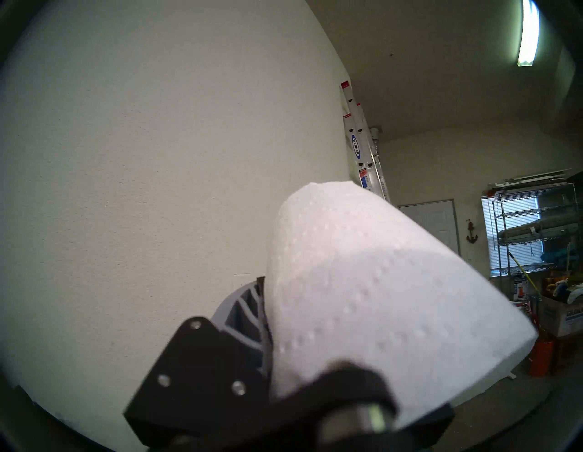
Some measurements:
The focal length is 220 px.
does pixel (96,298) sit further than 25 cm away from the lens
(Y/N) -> Y
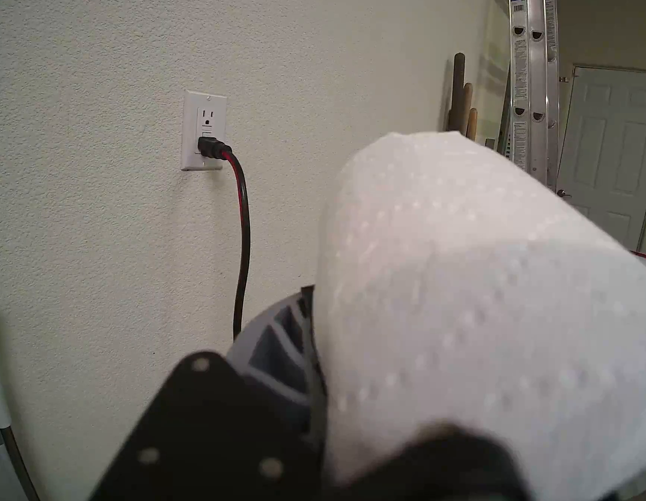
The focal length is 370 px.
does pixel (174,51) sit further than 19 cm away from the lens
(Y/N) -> Y
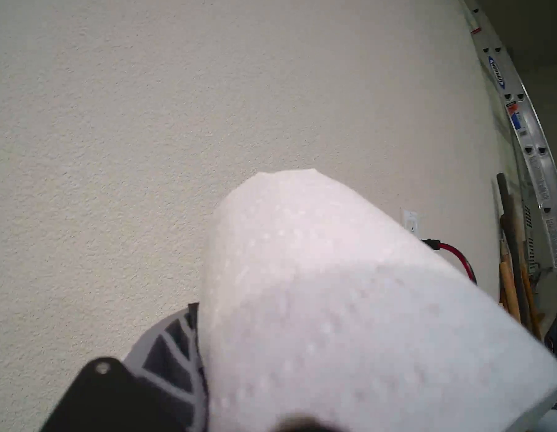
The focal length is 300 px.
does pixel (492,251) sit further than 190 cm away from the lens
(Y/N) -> N
